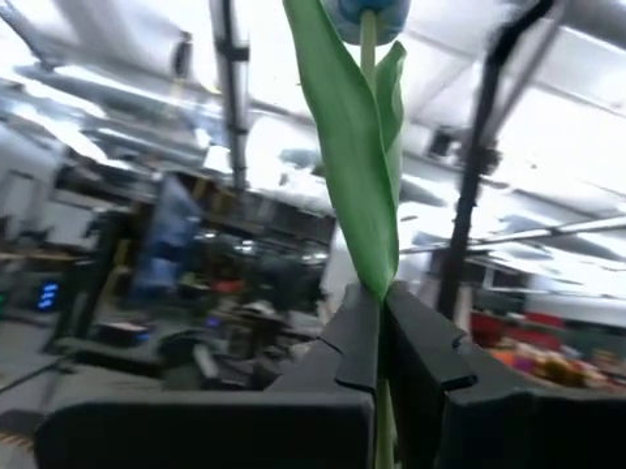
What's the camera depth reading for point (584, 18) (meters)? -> 1.88 metres
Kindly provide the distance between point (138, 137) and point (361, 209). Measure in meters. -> 5.76 metres
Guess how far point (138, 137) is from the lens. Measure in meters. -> 5.32 metres
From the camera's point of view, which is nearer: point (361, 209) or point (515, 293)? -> point (361, 209)
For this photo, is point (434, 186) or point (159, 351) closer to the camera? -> point (159, 351)
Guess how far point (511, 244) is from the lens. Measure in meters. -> 4.91 metres
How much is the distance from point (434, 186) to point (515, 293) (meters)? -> 1.95 metres
